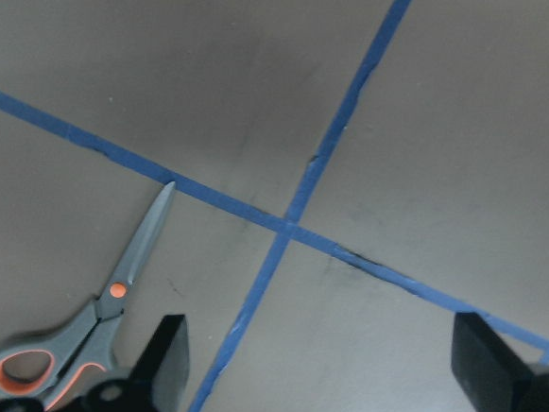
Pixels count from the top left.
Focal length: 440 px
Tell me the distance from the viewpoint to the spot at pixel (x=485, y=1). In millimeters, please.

~271 mm.

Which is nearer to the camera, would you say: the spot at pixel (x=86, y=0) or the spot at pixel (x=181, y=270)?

The spot at pixel (x=86, y=0).

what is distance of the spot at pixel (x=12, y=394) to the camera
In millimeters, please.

~295 mm.

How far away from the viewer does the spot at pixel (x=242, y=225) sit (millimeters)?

~291 mm.

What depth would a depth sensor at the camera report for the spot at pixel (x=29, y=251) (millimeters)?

~281 mm.

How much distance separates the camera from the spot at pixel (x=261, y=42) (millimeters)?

~264 mm.

